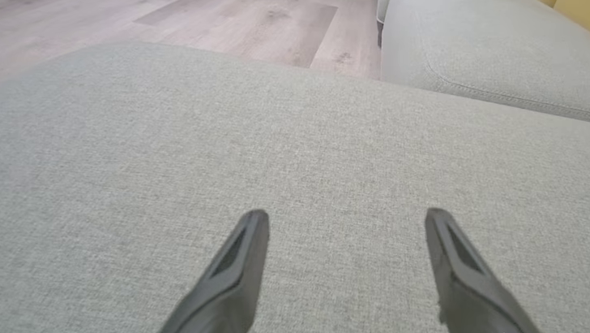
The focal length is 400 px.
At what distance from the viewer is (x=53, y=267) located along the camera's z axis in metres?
0.20

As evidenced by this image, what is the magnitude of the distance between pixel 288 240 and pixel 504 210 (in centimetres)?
15.0

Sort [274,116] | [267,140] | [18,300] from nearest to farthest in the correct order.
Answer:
1. [18,300]
2. [267,140]
3. [274,116]

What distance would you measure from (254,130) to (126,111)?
10.3 centimetres

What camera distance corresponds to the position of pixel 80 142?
0.953 ft

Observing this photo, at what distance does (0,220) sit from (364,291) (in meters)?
0.20

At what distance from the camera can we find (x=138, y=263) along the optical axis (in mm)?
208

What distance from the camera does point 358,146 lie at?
1.007 feet

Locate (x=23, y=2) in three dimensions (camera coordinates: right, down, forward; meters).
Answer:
(-1.092, -0.661, 1.731)

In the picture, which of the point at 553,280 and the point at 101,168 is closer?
the point at 553,280

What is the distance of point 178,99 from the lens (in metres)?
0.35

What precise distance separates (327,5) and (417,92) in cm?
207.1

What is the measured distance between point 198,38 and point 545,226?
5.062ft

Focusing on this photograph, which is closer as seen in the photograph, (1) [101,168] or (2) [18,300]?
(2) [18,300]

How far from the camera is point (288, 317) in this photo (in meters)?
0.19

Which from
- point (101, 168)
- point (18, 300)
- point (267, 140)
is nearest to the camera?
point (18, 300)

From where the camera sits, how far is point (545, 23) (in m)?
0.89

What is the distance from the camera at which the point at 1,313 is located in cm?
18.6

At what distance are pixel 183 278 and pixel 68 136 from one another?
159 millimetres

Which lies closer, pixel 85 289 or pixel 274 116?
pixel 85 289

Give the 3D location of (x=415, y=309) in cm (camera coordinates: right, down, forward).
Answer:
(6.1, 7.3, 19.2)

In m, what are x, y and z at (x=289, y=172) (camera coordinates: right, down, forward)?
(-0.003, 0.004, 0.273)

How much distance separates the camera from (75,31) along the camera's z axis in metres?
1.52
